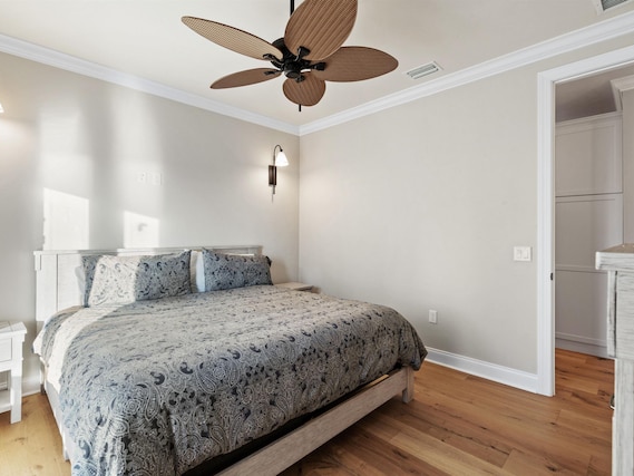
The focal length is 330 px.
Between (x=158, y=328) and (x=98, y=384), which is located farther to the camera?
(x=158, y=328)

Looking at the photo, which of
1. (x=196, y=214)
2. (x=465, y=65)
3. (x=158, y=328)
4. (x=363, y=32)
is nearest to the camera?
(x=158, y=328)

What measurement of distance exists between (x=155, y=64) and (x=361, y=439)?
3.19 m

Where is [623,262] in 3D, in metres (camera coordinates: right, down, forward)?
(0.47, 0.04, 0.51)

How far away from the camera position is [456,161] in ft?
9.80

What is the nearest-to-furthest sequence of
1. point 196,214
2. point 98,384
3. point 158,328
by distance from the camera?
1. point 98,384
2. point 158,328
3. point 196,214

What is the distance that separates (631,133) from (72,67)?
4864mm

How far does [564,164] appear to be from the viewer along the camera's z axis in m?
3.63

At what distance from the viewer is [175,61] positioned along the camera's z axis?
8.85 ft

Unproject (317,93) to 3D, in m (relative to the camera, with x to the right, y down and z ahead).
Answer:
(0.00, -1.00, 2.29)

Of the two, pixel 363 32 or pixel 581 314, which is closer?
pixel 363 32

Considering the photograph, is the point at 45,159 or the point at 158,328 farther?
the point at 45,159

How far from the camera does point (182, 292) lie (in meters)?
2.77

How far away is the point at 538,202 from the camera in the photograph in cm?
254

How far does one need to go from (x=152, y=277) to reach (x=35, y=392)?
1220mm

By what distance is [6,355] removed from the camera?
6.76 ft

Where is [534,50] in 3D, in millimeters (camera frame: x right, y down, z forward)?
(1645, -1418, 2534)

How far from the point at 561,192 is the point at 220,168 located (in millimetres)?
3727

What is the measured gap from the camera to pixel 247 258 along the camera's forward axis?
3.36 m

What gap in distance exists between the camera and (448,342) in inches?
120

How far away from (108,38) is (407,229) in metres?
2.93

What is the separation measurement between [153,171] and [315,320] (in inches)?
87.4

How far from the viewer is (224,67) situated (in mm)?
2793
